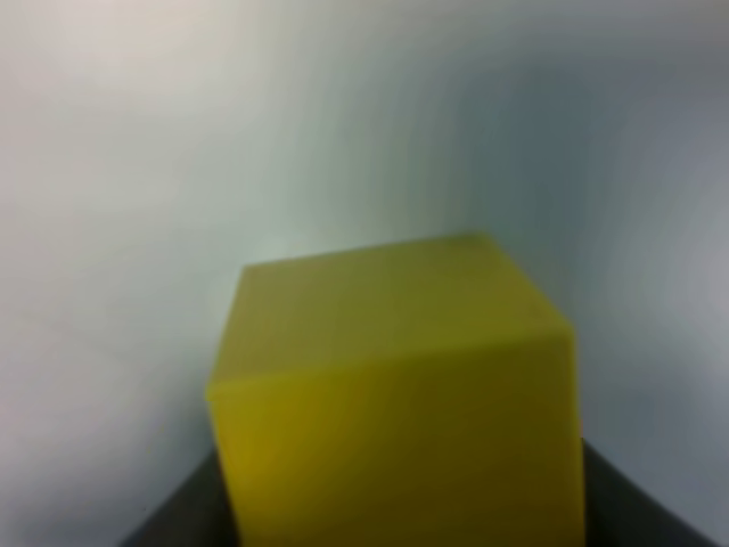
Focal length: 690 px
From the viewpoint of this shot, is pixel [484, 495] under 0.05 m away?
nope
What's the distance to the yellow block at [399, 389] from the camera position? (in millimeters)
78 mm
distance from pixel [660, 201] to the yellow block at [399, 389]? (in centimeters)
6.5 cm
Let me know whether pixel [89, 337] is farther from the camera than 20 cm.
nope
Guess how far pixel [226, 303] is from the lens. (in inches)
4.5 in
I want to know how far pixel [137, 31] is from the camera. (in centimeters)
10.0 cm
